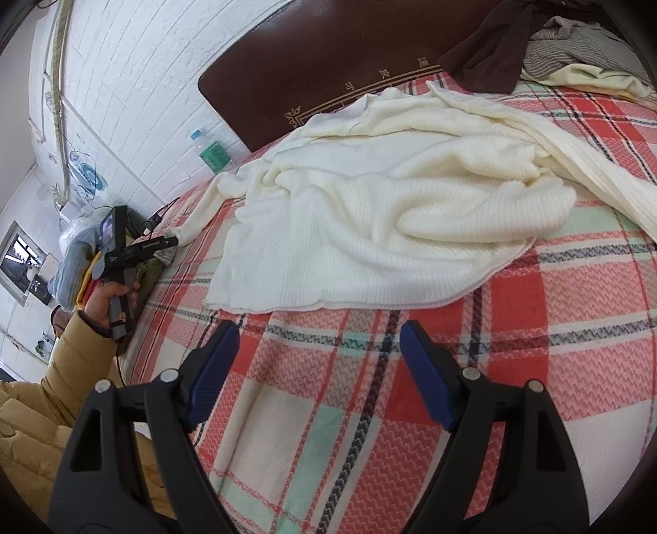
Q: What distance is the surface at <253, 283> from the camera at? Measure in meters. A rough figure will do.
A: roughly 0.24 meters
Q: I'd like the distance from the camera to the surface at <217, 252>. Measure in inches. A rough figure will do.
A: roughly 14 inches
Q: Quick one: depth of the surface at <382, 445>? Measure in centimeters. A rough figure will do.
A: roughly 10 centimeters
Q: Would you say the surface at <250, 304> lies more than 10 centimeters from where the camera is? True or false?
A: true
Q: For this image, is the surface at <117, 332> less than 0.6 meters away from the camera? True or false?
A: true
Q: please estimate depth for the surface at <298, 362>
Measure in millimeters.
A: roughly 165 millimeters
